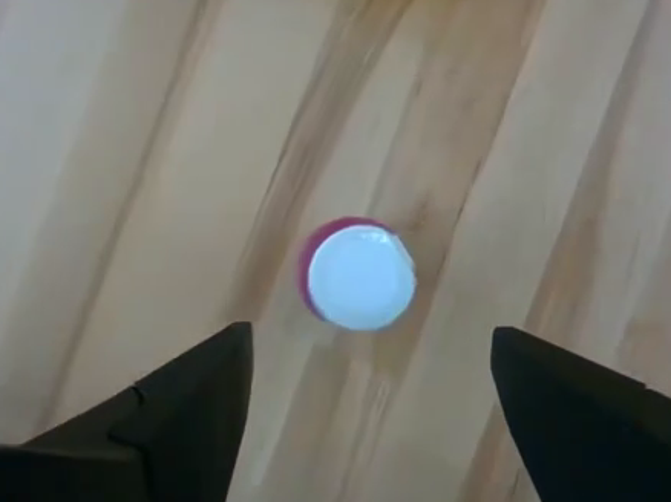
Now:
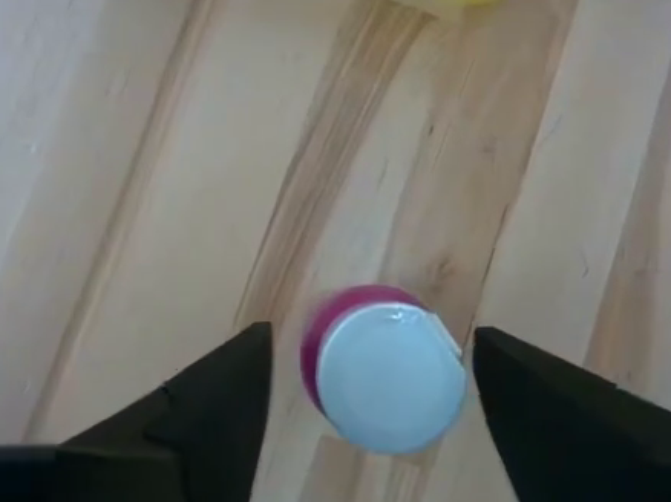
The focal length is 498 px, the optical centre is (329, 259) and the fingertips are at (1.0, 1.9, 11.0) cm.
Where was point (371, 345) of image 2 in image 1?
[347, 254]
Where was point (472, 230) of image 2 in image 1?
[449, 176]
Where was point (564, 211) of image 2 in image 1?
[529, 165]
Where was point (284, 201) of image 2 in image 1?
[289, 147]
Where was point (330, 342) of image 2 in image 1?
[316, 254]
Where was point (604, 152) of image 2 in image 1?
[567, 115]
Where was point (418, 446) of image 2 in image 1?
[383, 326]
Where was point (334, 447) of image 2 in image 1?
[323, 355]
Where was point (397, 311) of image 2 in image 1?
[368, 231]
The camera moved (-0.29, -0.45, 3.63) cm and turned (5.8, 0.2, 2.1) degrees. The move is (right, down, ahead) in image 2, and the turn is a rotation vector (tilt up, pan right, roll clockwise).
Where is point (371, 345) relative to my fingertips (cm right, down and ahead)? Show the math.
In image 1: (347, 254)
Lens distortion: small
Without the rotation = (347, 254) rotated by (-5.8, -0.2, -2.1) degrees = (346, 304)
Shift in y = 304 - 345 = -41 px
Pixels from centre = 304 - 259 = 45 px
Depth = (focal length * move down - pixels from centre * move ahead) / shift = (498 * (-0.45) - 45 * 3.63) / (-41) = (-224.1 - 163.35) / (-41) = -387.45 / (-41) = 9.4 cm
Right of the camera = (x - centre x) * depth / focal length = (371 - 329) * 9.4 / 498 = 0.8 cm
Down from the camera = (y - centre y) * depth / focal length = (345 - 259) * 9.4 / 498 = 1.6 cm
Offset = (right, down, depth) - fingertips = (0.8, 1.6, 9.4) - (1.0, 1.9, 11.0) = (-0.2, -0.3, -1.6) cm
If I closed now, would that point be between the fingertips? yes
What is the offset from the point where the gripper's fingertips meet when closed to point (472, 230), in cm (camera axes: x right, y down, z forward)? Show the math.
In image 1: (449, 176)
Lens distortion: small
Without the rotation = (449, 176) rotated by (-5.8, -0.2, -2.1) degrees = (444, 223)
Shift in x = 444 - 472 = -28 px
Pixels from centre = 444 - 329 = 115 px
Depth = (focal length * move right - pixels from centre * move ahead) / shift = (498 * (-0.29) - 115 * 3.63) / (-28) = (-144.42 - 417.45) / (-28) = -561.87 / (-28) = 20.1 cm
Right of the camera = (x - centre x) * depth / focal length = (472 - 329) * 20.1 / 498 = 5.8 cm
Down from the camera = (y - centre y) * depth / focal length = (230 - 259) * 20.1 / 498 = -1.2 cm
Offset = (right, down, depth) - fingertips = (5.8, -1.2, 20.1) - (1.0, 1.9, 11.0) = (4.8, -3.1, 9.1) cm
If I closed now, would that point be between the fingertips? no
